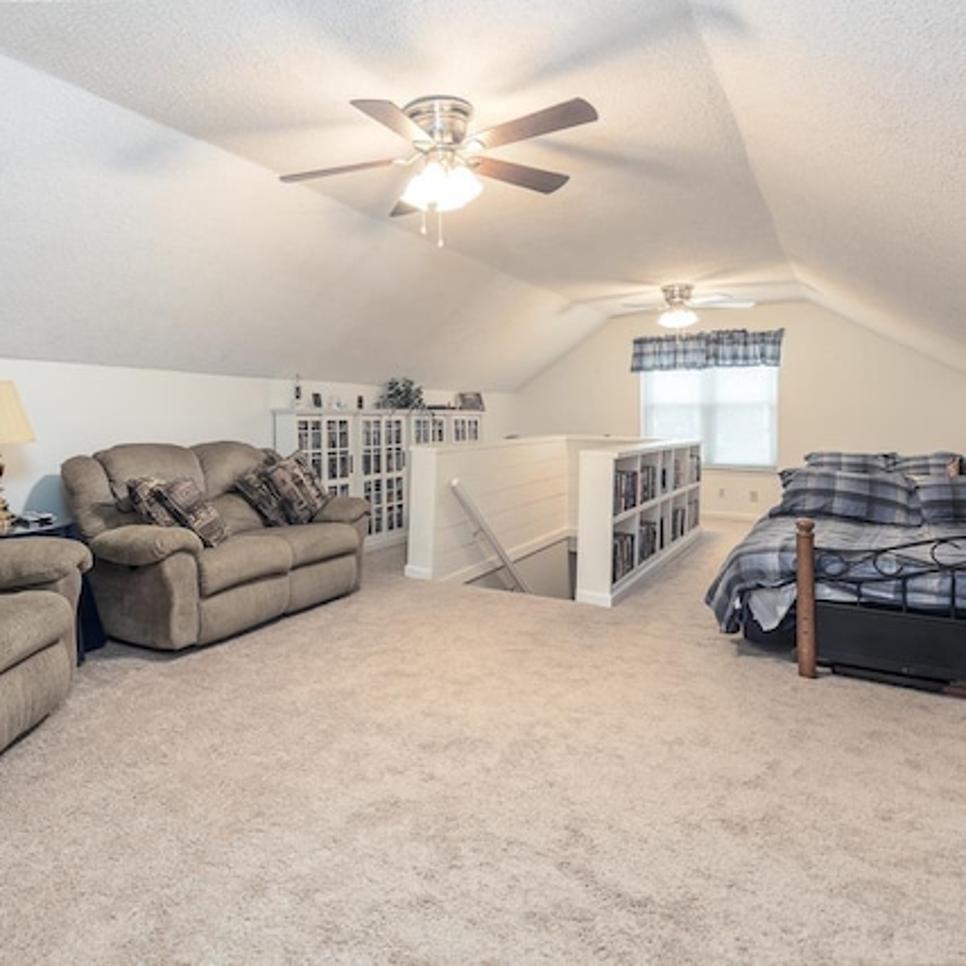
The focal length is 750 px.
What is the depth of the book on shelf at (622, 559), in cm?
477.0
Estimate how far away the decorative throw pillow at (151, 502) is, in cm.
371.8
